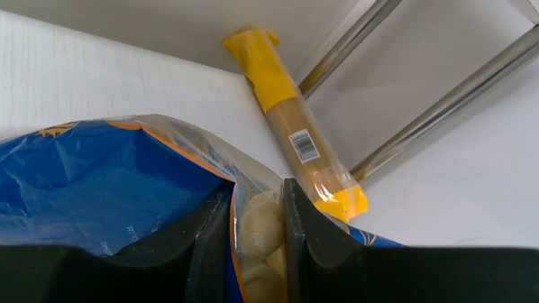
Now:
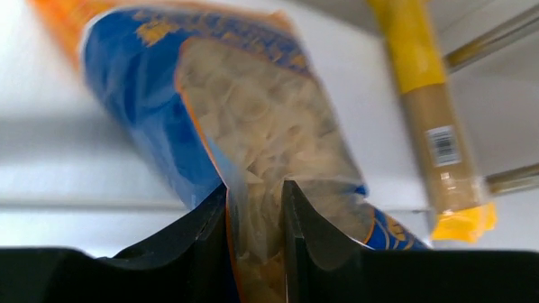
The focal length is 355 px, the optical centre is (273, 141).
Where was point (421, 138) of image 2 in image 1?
[287, 143]
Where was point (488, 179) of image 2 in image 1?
[353, 169]
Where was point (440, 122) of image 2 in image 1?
[298, 127]
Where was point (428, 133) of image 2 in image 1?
[291, 137]
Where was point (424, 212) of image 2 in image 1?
hidden
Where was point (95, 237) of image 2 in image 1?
out of view
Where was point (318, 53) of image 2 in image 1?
[179, 87]
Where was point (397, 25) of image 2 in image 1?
[250, 61]
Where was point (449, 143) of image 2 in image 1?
[308, 142]
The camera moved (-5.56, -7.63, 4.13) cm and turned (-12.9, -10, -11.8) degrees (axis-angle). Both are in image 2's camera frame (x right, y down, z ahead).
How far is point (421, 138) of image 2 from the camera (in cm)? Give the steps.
In image 1: (287, 143)
Lens distortion: small
Without the rotation = (287, 143) rotated by (12.9, 10, 11.8) degrees = (359, 71)
Parallax in y = 71 − 138 = -67 px
Pixels from centre = 71 − 141 = -70 px
Depth = (focal length × move down − pixels from centre × move ahead) ÷ parallax = (355 × (-7.63) − (-70) × 4.13) ÷ (-67) = (-2708.65 − (-289.1)) ÷ (-67) = -2419.55 ÷ (-67) = 36.1 cm
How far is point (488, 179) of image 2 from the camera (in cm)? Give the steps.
In image 1: (353, 169)
Lens distortion: small
Without the rotation = (353, 169) rotated by (12.9, 10, 11.8) degrees = (422, 112)
Parallax in y = 112 − 179 = -67 px
Pixels from centre = 112 − 141 = -29 px
Depth = (focal length × move down − pixels from centre × move ahead) ÷ parallax = (355 × (-7.63) − (-29) × 4.13) ÷ (-67) = (-2708.65 − (-119.77)) ÷ (-67) = -2588.88 ÷ (-67) = 38.6 cm
